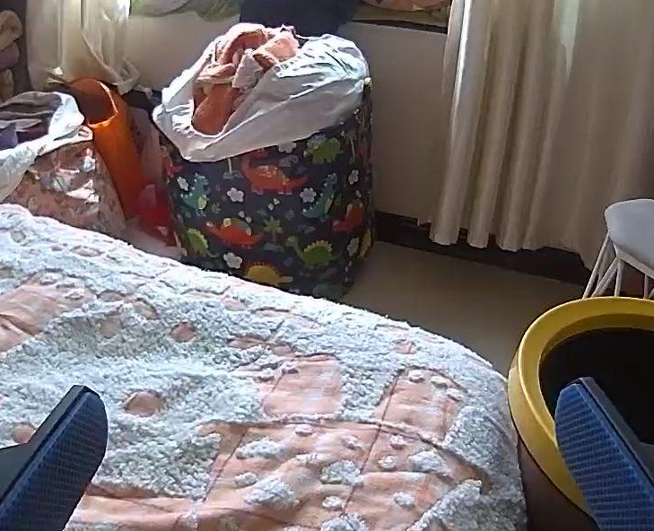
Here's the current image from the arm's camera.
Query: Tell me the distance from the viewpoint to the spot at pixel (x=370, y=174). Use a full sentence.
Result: The spot at pixel (x=370, y=174) appears at a camera distance of 1.44 m.
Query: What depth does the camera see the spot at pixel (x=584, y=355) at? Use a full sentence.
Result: Seen from the camera, the spot at pixel (x=584, y=355) lies at a depth of 0.43 m.
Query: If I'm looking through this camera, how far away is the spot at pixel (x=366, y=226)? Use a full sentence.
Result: The range from the camera to the spot at pixel (x=366, y=226) is 1.44 m.
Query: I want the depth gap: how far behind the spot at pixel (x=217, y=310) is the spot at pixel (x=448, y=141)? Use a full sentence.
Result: The extra depth of the spot at pixel (x=448, y=141) over the spot at pixel (x=217, y=310) is 0.92 m.
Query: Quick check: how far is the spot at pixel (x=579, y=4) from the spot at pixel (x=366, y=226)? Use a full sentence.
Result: The distance from the spot at pixel (x=579, y=4) to the spot at pixel (x=366, y=226) is 0.79 m.
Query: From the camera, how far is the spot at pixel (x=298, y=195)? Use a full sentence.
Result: By my estimate, the spot at pixel (x=298, y=195) is 1.22 m from the camera.
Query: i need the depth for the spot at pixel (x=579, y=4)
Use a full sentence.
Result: Measured from the camera, the spot at pixel (x=579, y=4) is 1.11 m away.
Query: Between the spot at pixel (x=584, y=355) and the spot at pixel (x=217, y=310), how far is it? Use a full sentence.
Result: The spot at pixel (x=217, y=310) and the spot at pixel (x=584, y=355) sit about 0.30 m from each other.
